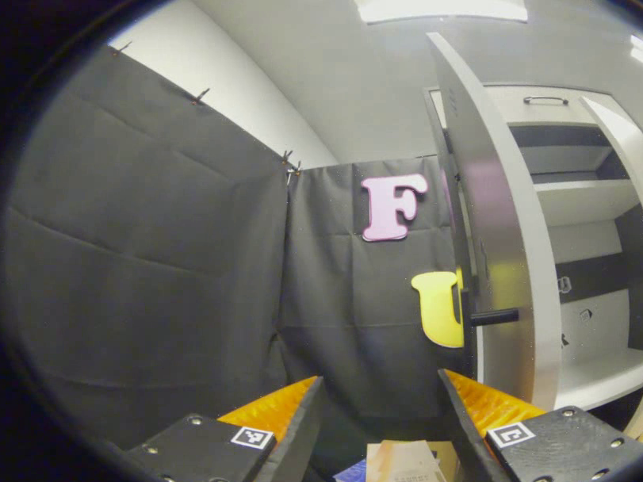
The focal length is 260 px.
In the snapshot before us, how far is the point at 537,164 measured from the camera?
45.6 centimetres

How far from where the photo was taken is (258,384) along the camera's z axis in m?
0.741

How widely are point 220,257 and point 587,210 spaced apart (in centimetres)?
108.4

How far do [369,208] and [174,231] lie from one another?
0.785 meters

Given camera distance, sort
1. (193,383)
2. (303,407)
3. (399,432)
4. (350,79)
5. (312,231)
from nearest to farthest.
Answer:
(303,407) → (193,383) → (399,432) → (312,231) → (350,79)

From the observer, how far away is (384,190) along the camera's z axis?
110.2 cm

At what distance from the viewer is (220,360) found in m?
0.674

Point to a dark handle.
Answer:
[495, 316]

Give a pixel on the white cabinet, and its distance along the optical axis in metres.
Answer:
[583, 198], 0.296 metres

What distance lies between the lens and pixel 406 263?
910 millimetres

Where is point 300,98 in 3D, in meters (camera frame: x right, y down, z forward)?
(-0.288, -1.625, 2.201)

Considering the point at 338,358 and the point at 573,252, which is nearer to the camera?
the point at 573,252

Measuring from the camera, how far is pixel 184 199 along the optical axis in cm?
74.6

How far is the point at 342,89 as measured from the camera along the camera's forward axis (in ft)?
6.696

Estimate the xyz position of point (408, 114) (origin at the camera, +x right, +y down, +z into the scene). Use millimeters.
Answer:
(832, -1518, 2228)

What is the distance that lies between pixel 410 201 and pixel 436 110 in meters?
0.614

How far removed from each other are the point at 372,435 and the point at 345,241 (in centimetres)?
91.5

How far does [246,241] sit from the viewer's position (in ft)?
3.113

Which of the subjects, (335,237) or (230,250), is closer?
(230,250)
